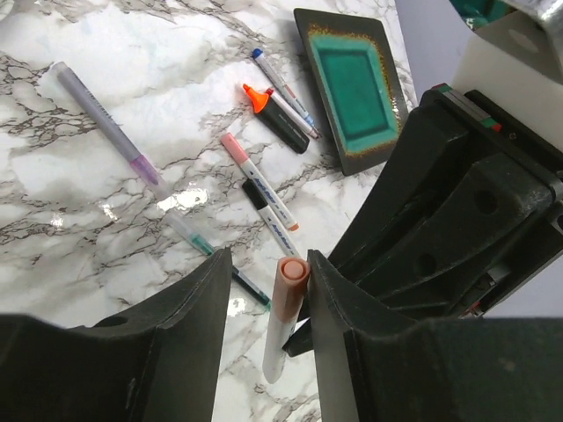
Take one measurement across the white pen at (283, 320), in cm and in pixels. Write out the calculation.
True size ≈ 1.2 cm
Endpoints: (269, 318), (296, 322)
Size in pixels = √((296 − 269)² + (322 − 318)²) = 27 px
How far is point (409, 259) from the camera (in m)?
0.135
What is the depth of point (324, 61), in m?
0.441
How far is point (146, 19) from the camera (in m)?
0.296
